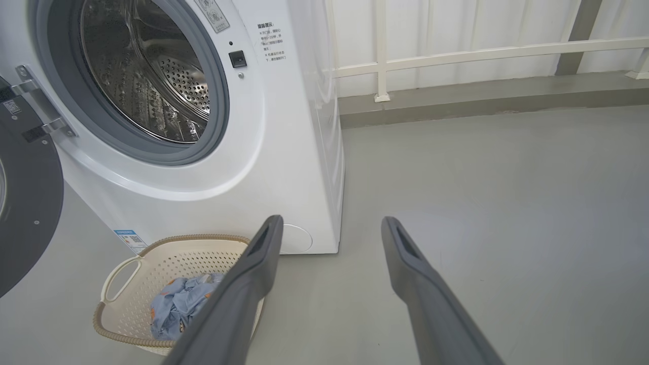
[INFO] camera range to the spot at pixel (357, 244): 618 millimetres
[INFO] camera range to the spot at pixel (454, 93): 1091 millimetres
[INFO] camera range to the spot at pixel (129, 290): 493 millimetres
[INFO] Distance (the spot at pixel (373, 194), the spot at pixel (357, 244)): 192 millimetres
